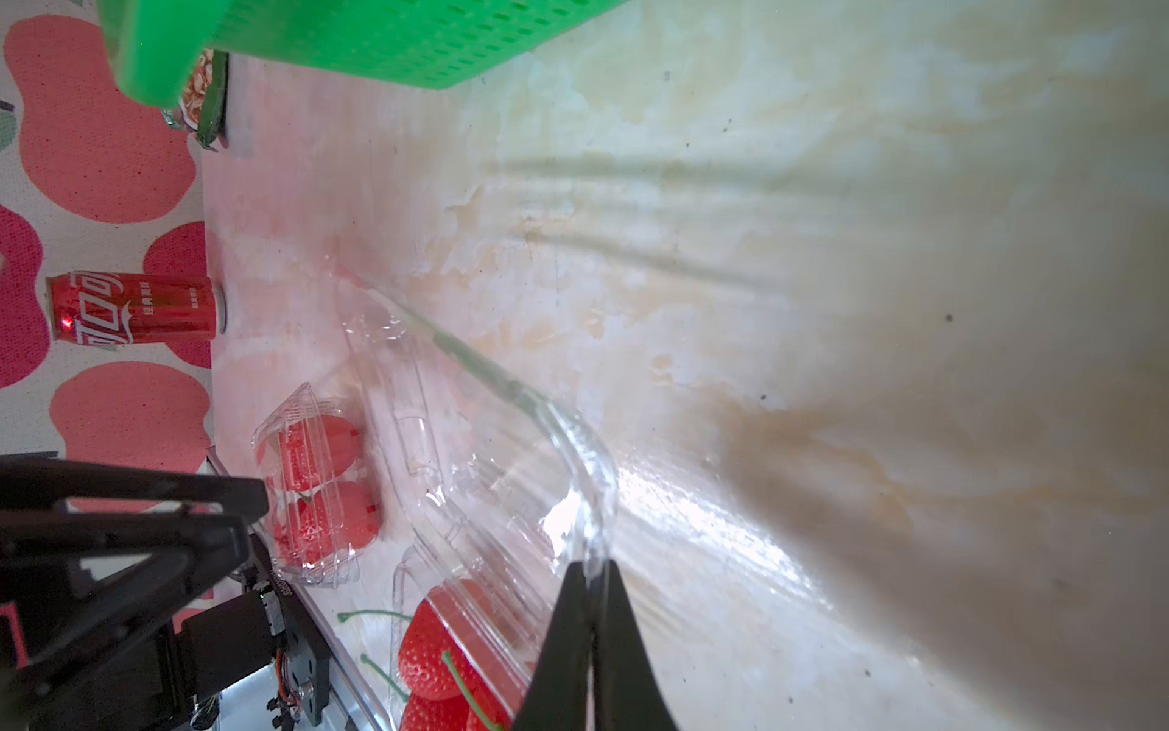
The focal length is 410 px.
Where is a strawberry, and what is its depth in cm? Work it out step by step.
Location: (428, 641)
Edge pixels: (407, 628), (453, 697)
Size in pixels = sqrt((453 - 407)**2 + (697 - 628)**2) = 83 px
True size ~ 3.0 cm
Depth = focal length * true size / size in pixels = 410 * 3.0 / 83 = 14.8 cm
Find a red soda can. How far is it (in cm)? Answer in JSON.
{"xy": [107, 308], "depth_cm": 38.3}
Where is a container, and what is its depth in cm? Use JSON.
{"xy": [428, 44], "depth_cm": 12.7}
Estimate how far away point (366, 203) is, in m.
0.23
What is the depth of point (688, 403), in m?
0.12
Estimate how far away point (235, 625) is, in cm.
34.2
